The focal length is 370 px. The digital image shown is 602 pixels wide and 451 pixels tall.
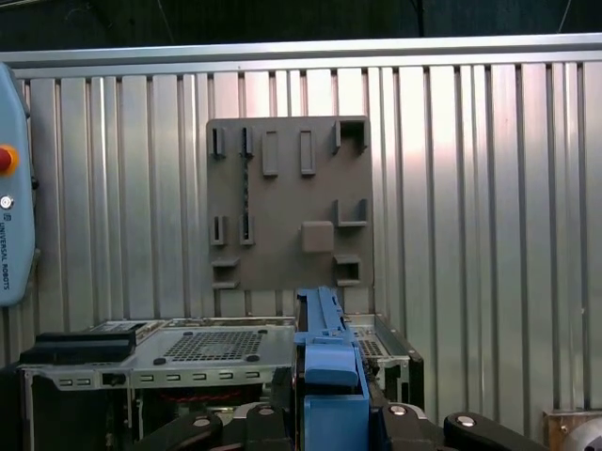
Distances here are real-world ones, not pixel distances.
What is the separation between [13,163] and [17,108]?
0.07m

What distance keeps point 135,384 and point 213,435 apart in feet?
0.82

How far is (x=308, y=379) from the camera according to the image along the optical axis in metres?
0.12

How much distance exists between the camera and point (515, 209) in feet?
1.56

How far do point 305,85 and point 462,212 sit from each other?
26.0 centimetres

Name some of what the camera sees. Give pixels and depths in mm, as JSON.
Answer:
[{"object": "grey fixture plate", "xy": [283, 201], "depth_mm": 466}]

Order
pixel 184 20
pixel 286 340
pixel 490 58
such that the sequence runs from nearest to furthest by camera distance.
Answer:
pixel 286 340
pixel 490 58
pixel 184 20

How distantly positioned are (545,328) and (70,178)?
64.4 centimetres

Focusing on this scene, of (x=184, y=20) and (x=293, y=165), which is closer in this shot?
(x=293, y=165)

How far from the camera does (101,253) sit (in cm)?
47.7

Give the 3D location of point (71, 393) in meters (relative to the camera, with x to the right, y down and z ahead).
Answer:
(-0.242, 0.172, 0.386)

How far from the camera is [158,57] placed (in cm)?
47.3

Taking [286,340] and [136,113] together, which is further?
[136,113]

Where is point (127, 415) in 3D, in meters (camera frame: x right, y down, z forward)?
(-0.215, 0.231, 0.457)

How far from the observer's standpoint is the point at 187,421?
0.10m

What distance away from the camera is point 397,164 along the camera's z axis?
0.48 meters

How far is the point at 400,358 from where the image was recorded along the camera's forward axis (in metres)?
0.32

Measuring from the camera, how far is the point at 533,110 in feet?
1.55
